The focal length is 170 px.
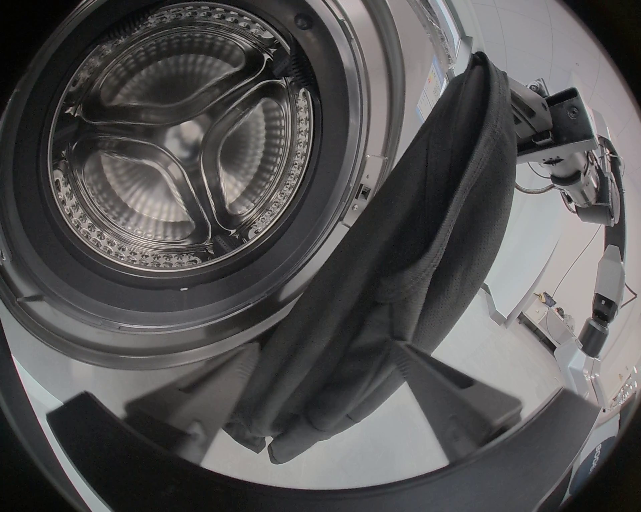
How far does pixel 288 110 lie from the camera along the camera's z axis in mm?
334

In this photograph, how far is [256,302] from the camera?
20.1 centimetres

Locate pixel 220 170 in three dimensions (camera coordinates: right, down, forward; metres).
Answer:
(-0.225, -0.193, 0.332)

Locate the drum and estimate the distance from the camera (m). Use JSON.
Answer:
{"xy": [180, 133], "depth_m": 0.227}

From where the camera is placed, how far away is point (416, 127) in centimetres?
19.8

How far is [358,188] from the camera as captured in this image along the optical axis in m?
0.211

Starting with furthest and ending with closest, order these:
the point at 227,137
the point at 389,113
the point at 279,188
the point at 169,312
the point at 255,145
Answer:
1. the point at 279,188
2. the point at 255,145
3. the point at 227,137
4. the point at 389,113
5. the point at 169,312

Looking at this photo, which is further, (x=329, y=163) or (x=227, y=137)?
(x=227, y=137)

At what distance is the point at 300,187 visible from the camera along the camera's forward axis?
0.226 m

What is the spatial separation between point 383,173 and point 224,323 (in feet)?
0.930

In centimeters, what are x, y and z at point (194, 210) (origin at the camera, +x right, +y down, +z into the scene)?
(-29.5, -10.8, 34.5)

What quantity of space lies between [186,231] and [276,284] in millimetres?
321

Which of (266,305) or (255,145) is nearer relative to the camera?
(266,305)

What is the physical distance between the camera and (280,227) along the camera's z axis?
23.8cm

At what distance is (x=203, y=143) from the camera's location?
0.269 metres

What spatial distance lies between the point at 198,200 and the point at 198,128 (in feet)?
0.518

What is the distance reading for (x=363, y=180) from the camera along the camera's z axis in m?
0.208

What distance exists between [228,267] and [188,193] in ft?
0.799
